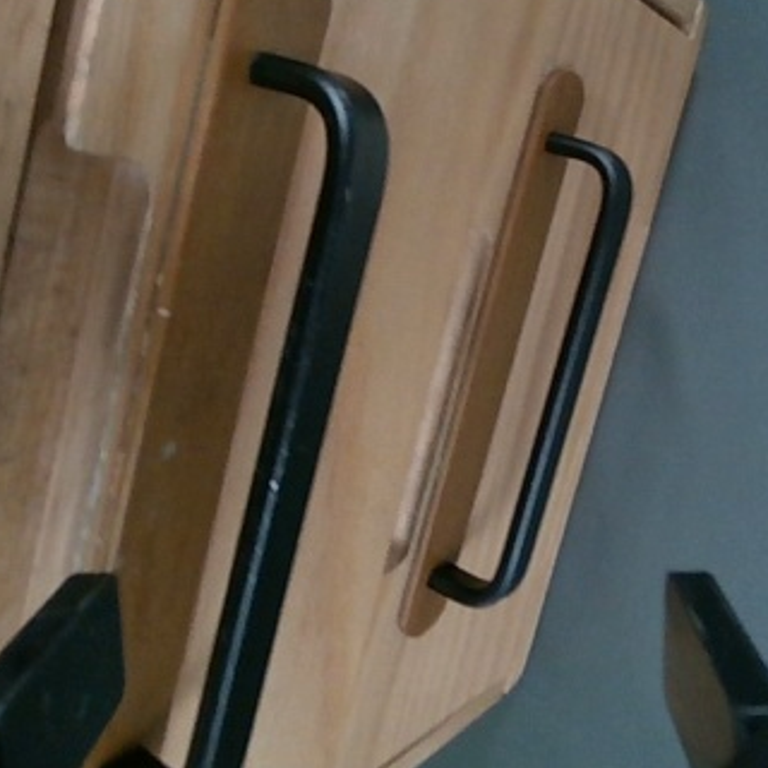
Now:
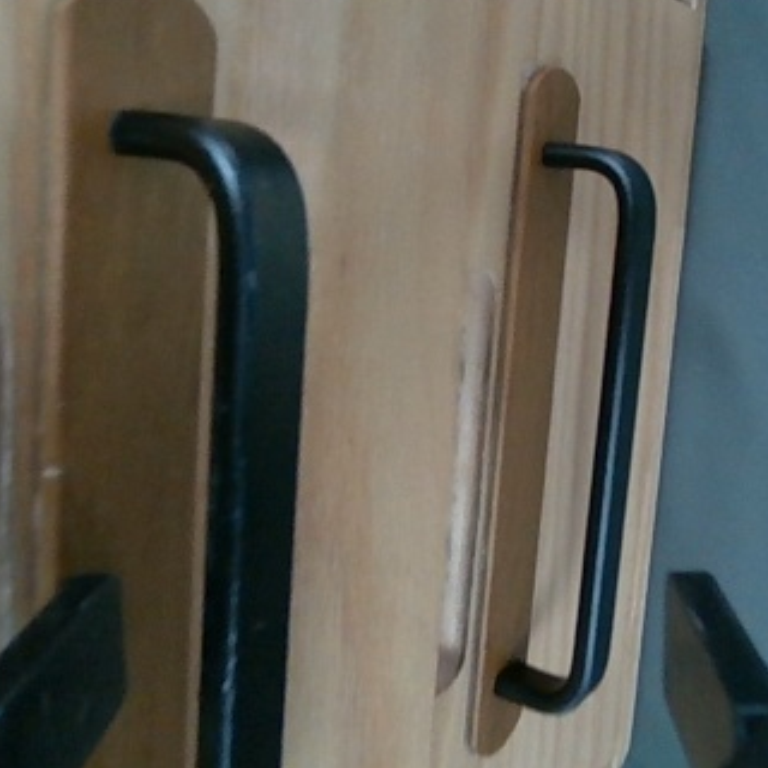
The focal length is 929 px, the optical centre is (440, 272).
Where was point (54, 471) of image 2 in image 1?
[164, 312]
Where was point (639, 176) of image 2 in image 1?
[623, 172]
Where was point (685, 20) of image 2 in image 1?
[682, 47]
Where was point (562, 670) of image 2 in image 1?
[486, 575]
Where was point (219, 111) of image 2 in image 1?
[322, 63]
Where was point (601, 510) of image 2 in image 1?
[543, 444]
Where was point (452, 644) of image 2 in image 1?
[400, 537]
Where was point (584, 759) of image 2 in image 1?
[486, 666]
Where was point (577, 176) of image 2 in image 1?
[570, 164]
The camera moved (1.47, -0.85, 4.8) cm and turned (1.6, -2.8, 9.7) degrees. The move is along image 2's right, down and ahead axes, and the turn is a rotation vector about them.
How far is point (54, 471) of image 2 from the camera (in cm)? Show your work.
Same point in image 1: (164, 312)
Lens distortion: small
Corrected for the turn = (164, 312) rotated by (-1.6, 2.8, -9.7) degrees = (225, 379)
Shift in x = 225 - 54 = 171 px
Pixels from centre = 225 - 440 = -215 px
Depth = (focal length × move right - pixels from centre × move ahead) / shift = (929 × 1.47 - (-215) × 4.8) / 171 = (1365.63 - (-1032)) / 171 = 2397.63 / 171 = 14.0 cm
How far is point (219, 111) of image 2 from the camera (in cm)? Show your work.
Same point in image 1: (322, 63)
Lens distortion: small
Corrected for the turn = (322, 63) rotated by (-1.6, 2.8, -9.7) degrees = (337, 110)
Shift in x = 337 - 219 = 118 px
Pixels from centre = 337 - 440 = -103 px
Depth = (focal length × move right - pixels from centre × move ahead) / shift = (929 × 1.47 - (-103) × 4.8) / 118 = (1365.63 - (-494.4)) / 118 = 1860.03 / 118 = 15.8 cm
